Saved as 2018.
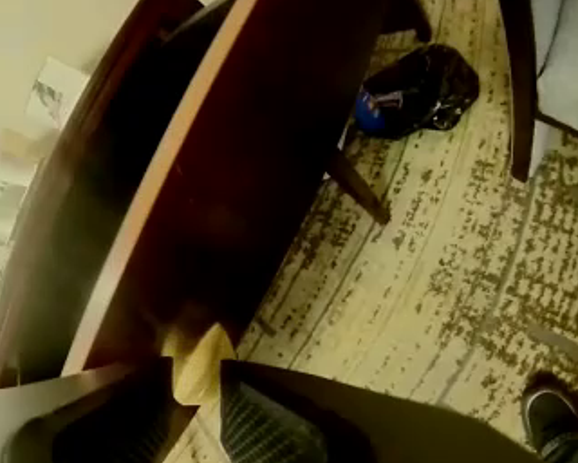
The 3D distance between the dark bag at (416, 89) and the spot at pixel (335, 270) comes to 0.62 metres.
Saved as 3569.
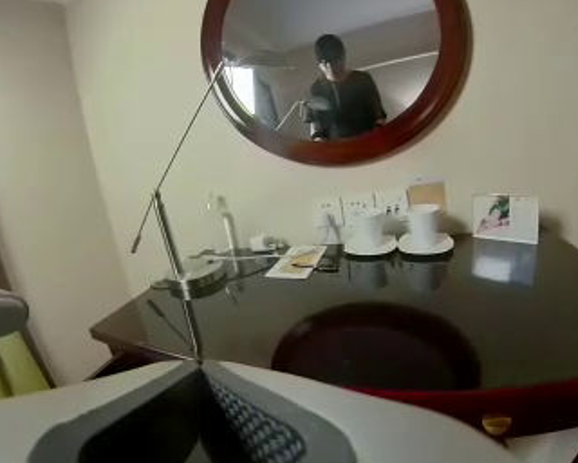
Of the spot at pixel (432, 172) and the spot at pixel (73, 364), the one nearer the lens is the spot at pixel (432, 172).
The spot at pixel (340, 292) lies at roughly 0.60 metres from the camera.
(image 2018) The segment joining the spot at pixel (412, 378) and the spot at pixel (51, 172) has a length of 0.79 metres.
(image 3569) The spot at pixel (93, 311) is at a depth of 1.04 metres.
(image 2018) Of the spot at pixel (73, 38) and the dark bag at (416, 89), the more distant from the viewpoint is the dark bag at (416, 89).
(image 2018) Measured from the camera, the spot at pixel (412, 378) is 0.62 metres away.
